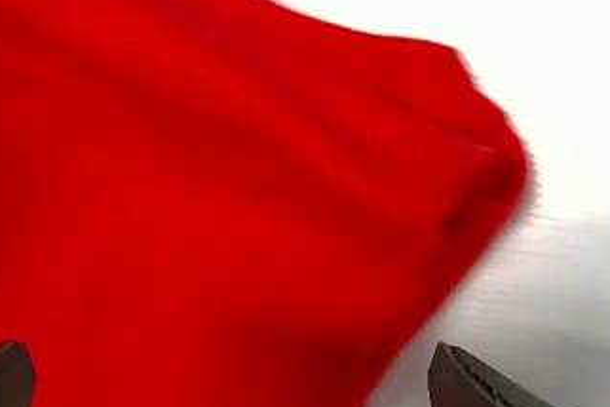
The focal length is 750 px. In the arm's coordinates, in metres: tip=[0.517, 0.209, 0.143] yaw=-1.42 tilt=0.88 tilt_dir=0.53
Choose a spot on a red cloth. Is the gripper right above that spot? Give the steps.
Red cloth: at (166, 179)
Going straight down, the gripper lands at: (382, 299)
Gap right in the picture: about -0.081 m
Gap up in the picture: about 0.041 m
Picture right, in the arm's axes = (cos(yaw), sin(yaw)) = (cos(-1.42), sin(-1.42)) = (0.150, -0.989)
Picture up, in the arm's axes = (-sin(yaw), cos(yaw)) = (0.989, 0.150)
Move = gap right * picture right + gap up * picture up = -0.081 * (0.150, -0.989) + 0.041 * (0.989, 0.150) = (0.028, 0.086) m
Goal = tip + move = (0.517, 0.209) + (0.028, 0.086) = (0.545, 0.295) m
Length of the move = sqrt(0.028^2 + 0.086^2) = 0.090 m
Lined up (within 0.02 m)? 0.090 >= 0.02, so no
